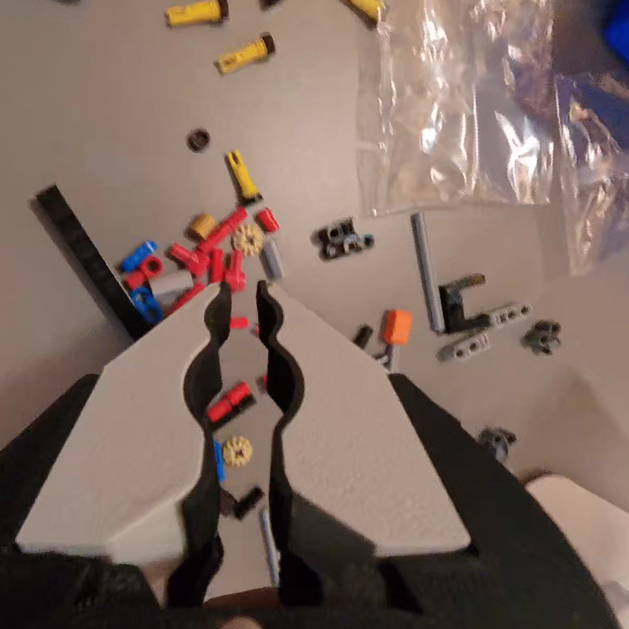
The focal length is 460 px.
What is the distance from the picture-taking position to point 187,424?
3.11 inches

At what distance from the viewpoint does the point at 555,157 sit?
9.78 inches

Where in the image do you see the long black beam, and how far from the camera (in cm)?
(90, 257), 15.5 cm

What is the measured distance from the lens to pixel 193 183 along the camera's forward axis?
0.577ft

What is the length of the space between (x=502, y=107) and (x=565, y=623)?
8.75 inches

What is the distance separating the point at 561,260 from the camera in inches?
10.26

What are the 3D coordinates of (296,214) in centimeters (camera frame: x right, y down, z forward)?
(-1.0, -4.2, 19.6)

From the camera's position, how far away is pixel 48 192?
0.149m

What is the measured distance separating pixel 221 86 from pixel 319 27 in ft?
0.160

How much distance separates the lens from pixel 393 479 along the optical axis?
75 mm

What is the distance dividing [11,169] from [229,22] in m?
0.099

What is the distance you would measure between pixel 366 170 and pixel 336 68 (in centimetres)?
4.3

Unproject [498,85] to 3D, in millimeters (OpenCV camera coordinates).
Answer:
(80, -104, 228)

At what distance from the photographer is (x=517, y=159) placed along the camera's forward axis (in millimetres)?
238

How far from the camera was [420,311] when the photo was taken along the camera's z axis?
0.227m
